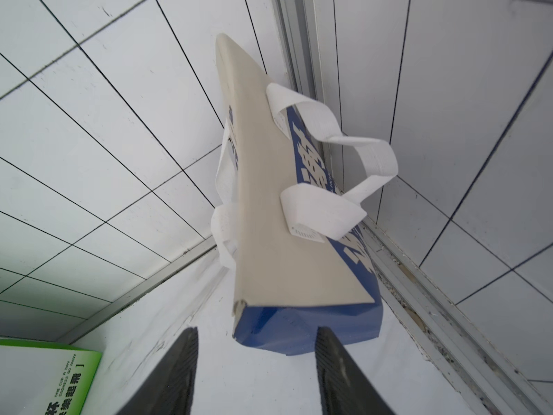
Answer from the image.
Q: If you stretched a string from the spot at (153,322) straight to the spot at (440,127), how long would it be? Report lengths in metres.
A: 0.438 metres
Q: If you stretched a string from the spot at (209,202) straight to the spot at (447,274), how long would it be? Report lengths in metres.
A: 0.328 metres
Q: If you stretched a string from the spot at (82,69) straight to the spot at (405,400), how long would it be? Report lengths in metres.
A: 0.434 metres
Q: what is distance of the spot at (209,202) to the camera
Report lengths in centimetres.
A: 37.0 centimetres
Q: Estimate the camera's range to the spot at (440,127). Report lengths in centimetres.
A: 18.7 centimetres
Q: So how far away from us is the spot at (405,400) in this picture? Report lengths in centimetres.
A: 24.6 centimetres
